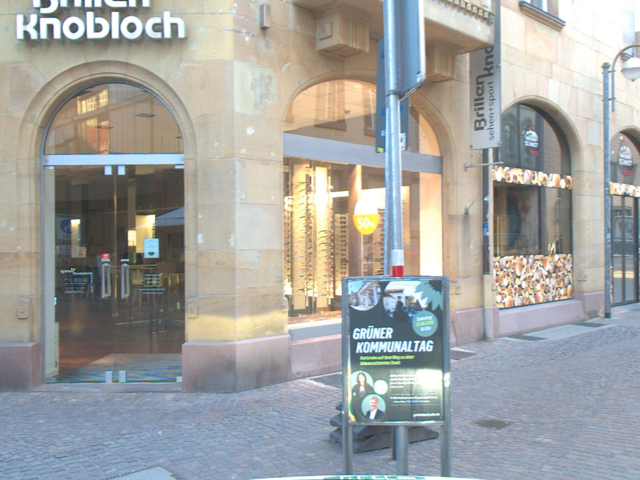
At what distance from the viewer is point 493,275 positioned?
31.8 ft

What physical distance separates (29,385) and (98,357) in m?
1.89

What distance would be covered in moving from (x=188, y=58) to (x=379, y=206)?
11.5ft

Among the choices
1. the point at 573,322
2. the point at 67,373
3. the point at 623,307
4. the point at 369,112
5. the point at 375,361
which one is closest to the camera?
the point at 375,361

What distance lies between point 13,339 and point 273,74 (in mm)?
3663

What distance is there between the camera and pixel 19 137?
6.57m

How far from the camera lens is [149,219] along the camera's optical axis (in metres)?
19.9

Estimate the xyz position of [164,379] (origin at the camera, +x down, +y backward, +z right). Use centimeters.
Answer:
(142, -699, -167)

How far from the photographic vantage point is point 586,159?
11981 mm

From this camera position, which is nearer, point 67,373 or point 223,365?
point 223,365

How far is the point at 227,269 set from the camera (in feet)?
21.3

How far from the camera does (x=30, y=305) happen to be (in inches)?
260

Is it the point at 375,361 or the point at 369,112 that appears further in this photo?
the point at 369,112

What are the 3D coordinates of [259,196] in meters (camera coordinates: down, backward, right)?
(-0.43, -6.72, -0.62)

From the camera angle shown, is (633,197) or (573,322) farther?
(633,197)

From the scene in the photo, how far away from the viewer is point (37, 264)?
261 inches

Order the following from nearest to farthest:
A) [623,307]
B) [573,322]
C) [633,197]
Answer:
[573,322] → [623,307] → [633,197]

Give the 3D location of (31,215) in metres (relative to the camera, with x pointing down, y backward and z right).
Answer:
(-0.24, -6.60, -2.90)

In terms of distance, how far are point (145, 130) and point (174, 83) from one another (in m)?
3.63

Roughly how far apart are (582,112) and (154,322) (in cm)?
885

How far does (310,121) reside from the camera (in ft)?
36.7

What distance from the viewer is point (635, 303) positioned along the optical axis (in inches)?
551

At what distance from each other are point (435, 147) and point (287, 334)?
395 centimetres
